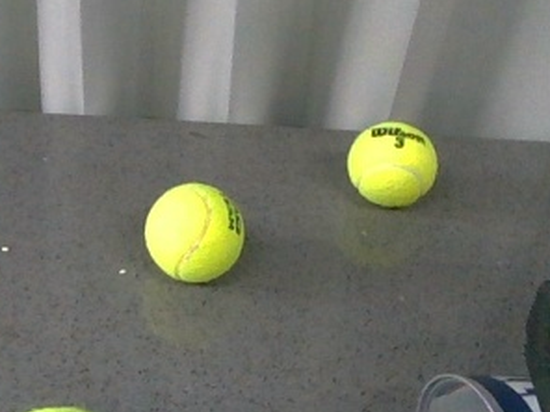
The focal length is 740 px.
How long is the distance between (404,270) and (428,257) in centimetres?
2.9

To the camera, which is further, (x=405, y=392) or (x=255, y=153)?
(x=255, y=153)

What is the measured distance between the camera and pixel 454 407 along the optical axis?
408 millimetres

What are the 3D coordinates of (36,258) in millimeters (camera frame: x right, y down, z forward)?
(-166, 38, 504)

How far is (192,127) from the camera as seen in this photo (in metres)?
0.697

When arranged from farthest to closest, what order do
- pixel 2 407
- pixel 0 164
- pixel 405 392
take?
pixel 0 164 → pixel 405 392 → pixel 2 407

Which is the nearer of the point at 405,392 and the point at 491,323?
the point at 405,392

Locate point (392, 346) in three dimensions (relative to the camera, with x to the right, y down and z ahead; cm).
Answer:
(7.3, 8.8, 49.4)

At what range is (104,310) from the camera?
0.475m

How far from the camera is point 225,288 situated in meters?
0.514

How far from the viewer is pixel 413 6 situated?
0.654 m

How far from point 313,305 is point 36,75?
0.350 metres

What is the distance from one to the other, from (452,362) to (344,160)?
24.1cm

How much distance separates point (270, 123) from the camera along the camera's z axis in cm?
73.3

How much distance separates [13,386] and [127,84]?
35.6 centimetres

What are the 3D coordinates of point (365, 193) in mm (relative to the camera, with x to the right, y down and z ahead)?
(70, -10, 614)

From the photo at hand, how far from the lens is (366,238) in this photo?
589mm

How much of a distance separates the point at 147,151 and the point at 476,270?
28.3cm

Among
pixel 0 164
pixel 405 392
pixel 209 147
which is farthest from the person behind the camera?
pixel 209 147

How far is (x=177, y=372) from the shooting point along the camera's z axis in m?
0.444

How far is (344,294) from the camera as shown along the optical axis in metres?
0.530

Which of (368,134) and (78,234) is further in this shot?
(368,134)

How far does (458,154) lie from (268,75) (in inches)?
7.52
